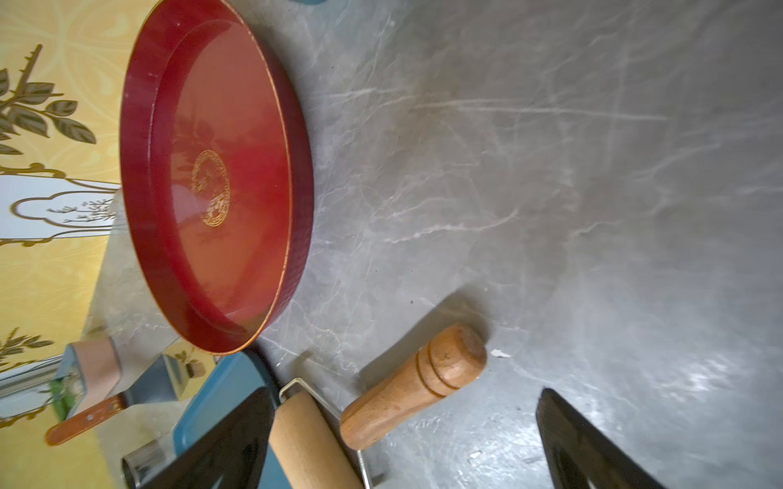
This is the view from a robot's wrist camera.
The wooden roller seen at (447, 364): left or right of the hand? right
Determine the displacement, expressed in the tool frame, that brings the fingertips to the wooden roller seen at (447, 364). right by 2.4 cm, then down by 2.9 cm, then forward by 4.2 cm
